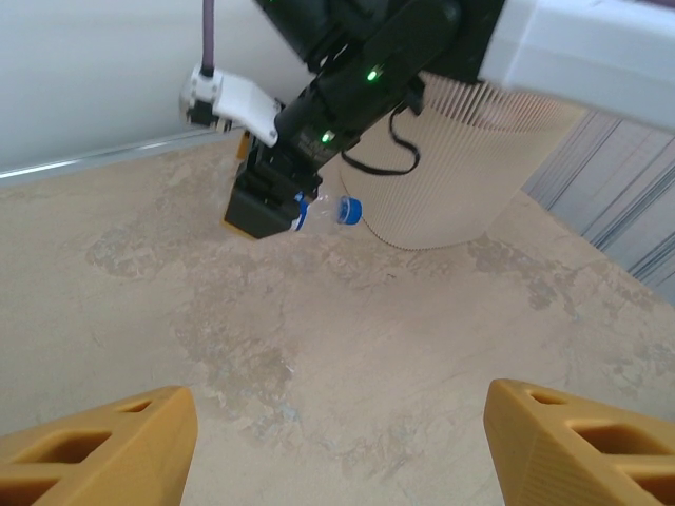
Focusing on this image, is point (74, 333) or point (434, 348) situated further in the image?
point (434, 348)

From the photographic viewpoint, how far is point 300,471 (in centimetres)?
34.5

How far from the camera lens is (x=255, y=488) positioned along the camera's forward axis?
1.079 feet

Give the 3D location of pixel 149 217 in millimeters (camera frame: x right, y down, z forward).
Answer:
(-221, -39, 491)

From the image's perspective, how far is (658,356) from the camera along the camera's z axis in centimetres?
53.2

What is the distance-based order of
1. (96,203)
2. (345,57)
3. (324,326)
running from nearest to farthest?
(345,57)
(324,326)
(96,203)

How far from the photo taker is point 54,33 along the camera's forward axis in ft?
1.603

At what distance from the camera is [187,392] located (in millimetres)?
91

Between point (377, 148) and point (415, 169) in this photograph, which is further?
point (377, 148)

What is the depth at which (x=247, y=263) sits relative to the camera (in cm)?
47.9

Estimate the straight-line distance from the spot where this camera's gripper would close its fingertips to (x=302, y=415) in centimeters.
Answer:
30.8

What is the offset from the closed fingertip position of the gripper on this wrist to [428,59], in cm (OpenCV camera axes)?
(5.7, -15.0, 15.4)

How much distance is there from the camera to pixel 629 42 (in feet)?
0.689

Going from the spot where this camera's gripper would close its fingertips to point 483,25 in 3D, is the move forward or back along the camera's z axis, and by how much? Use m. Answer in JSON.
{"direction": "forward", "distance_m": 0.137}

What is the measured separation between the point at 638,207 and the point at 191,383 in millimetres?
714

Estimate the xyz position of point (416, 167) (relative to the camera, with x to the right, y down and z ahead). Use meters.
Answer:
(0.093, -0.093, 0.461)

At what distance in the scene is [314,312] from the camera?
45.5 centimetres

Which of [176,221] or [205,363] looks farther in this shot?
[176,221]

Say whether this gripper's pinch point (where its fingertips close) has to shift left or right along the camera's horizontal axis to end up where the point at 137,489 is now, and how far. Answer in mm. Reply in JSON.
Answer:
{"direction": "left", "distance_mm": 34}

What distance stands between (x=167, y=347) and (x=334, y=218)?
0.218 m

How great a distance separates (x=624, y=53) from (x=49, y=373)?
1.540 ft

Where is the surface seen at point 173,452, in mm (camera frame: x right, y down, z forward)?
(-33, 41, 83)

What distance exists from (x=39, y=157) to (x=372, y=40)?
0.548m

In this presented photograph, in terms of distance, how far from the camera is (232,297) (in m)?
0.444

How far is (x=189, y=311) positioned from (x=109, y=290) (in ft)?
0.274

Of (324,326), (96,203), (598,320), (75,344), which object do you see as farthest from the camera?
(598,320)

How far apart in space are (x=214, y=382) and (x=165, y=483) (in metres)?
0.318
